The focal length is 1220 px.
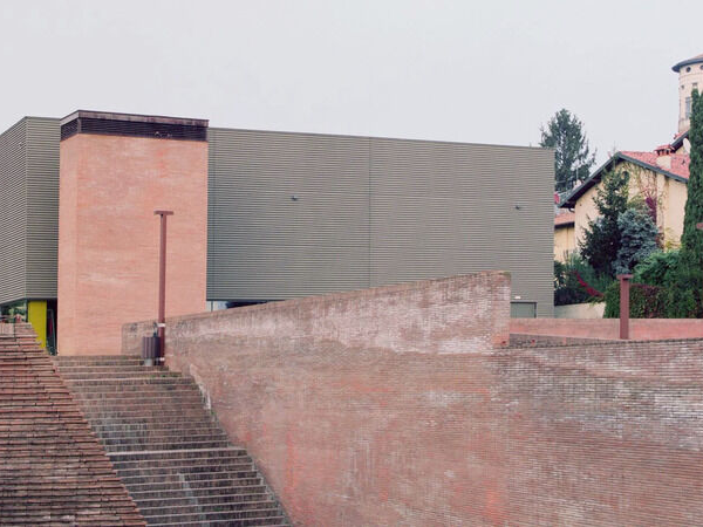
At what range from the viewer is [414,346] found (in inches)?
707

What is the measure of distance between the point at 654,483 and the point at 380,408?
6139 mm

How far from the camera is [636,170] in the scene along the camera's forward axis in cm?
4446

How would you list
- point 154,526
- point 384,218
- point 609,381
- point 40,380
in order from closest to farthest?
point 609,381 < point 40,380 < point 154,526 < point 384,218

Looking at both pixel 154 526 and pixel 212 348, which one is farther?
pixel 212 348

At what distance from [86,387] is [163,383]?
1711 millimetres

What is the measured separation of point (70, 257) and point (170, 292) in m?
2.54

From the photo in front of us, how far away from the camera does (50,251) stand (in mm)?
31377

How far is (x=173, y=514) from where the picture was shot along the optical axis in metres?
20.6

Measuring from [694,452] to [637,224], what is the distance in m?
28.6

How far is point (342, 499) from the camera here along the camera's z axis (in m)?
19.6

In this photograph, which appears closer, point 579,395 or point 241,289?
point 579,395

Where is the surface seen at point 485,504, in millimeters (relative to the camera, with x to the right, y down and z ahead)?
(1772, 3182, 16109)

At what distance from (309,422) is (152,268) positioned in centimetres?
1011

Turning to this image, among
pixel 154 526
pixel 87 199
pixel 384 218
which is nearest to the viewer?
pixel 154 526

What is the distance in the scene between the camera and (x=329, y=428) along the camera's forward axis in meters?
20.1

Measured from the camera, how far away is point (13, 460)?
15688 mm

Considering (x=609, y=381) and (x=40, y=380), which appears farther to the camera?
(x=40, y=380)

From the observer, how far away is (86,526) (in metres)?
15.2

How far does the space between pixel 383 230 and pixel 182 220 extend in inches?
270

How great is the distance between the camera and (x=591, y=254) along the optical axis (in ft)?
135

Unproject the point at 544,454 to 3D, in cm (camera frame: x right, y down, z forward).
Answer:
(238, 237, 1510)

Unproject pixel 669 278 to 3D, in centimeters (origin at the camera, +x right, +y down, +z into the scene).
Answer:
(890, 41, 3421)
